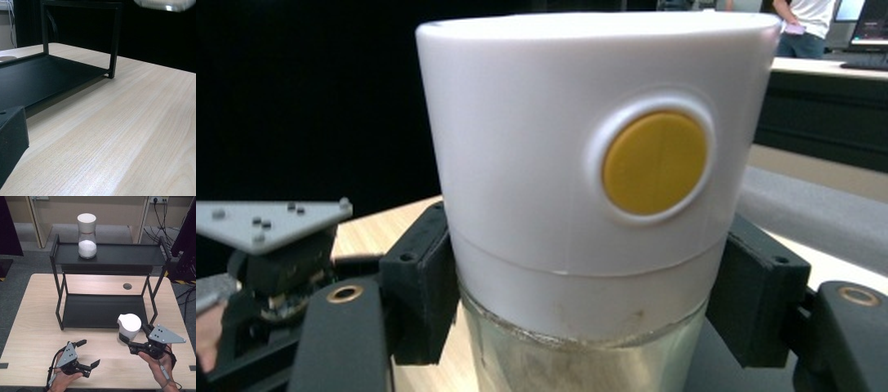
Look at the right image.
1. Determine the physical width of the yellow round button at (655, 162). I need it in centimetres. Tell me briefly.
About 1.7 cm.
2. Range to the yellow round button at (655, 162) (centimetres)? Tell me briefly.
I'd estimate 5.3 cm.
